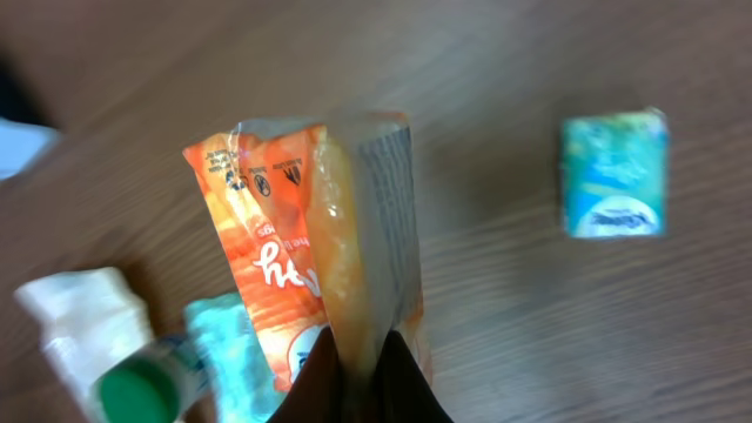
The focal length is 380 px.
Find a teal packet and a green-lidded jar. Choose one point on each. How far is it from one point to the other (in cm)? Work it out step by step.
Teal packet: pixel (615, 145), depth ≈ 22.2 cm
Green-lidded jar: pixel (149, 388), depth ≈ 28.6 cm
Offset across the image ≈ 35.6 cm
Depth offset = 28.6 - 22.2 = 6.4 cm
Straight-line distance = √(offset across the image² + depth offset²) = √(35.6² + 6.4²) = 36.2 cm
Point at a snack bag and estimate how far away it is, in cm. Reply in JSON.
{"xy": [307, 180], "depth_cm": 6.7}
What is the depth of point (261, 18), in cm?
28.4
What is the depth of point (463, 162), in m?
0.27
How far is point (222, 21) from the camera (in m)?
0.29
